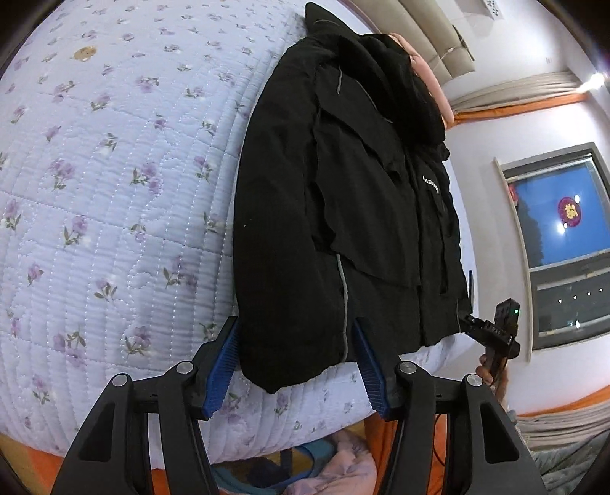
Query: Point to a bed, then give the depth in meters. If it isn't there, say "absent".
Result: column 114, row 182, 0.093 m
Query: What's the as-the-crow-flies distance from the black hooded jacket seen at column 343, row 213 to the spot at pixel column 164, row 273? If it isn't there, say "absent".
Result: About 0.137 m
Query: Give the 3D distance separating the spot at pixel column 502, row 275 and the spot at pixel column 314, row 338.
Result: About 2.032 m
